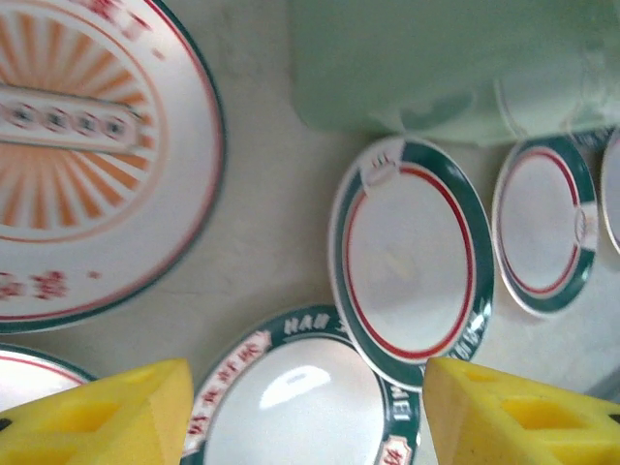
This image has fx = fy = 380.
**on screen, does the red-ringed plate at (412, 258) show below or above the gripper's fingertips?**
above

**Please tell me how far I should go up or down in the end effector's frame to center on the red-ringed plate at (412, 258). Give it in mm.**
down 75 mm

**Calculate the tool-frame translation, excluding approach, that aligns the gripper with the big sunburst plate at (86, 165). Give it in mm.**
left 109 mm / up 20 mm

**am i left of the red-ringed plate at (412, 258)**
yes

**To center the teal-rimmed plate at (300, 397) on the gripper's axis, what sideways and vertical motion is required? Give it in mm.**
left 3 mm / down 130 mm

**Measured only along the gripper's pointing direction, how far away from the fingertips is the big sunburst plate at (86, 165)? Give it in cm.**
11.7 cm

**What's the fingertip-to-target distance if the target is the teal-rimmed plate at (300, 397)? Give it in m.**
0.168 m

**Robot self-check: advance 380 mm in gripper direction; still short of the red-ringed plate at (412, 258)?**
no

